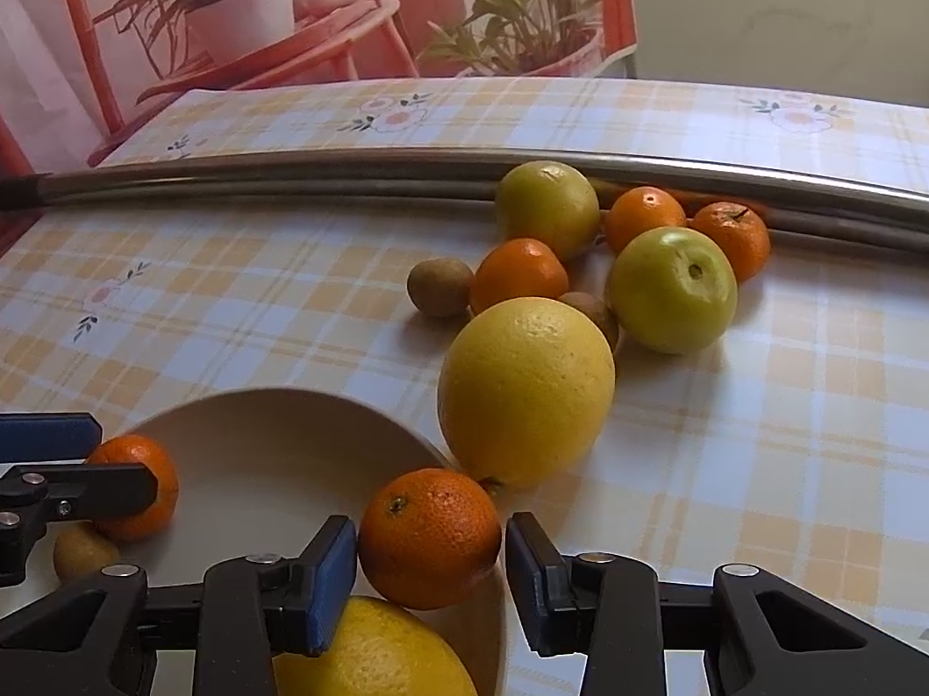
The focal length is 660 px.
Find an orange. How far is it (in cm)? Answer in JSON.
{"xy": [428, 531], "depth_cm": 13.6}
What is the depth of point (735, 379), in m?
0.226
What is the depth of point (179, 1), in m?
0.646
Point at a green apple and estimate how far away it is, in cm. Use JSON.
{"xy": [672, 290], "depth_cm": 21.3}
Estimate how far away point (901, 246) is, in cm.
23.2
